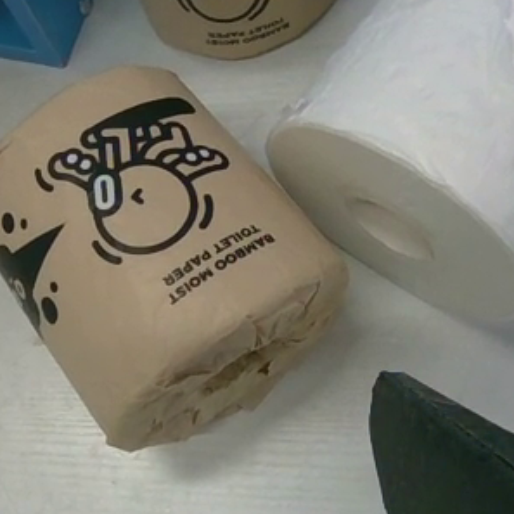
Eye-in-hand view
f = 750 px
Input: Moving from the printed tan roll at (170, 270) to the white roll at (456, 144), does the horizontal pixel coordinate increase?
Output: yes
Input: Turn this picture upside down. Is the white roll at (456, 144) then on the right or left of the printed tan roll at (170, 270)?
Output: left
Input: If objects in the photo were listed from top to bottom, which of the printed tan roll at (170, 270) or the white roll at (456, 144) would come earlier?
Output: the white roll
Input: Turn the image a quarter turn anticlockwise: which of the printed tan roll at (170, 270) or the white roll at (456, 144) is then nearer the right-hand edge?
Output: the printed tan roll
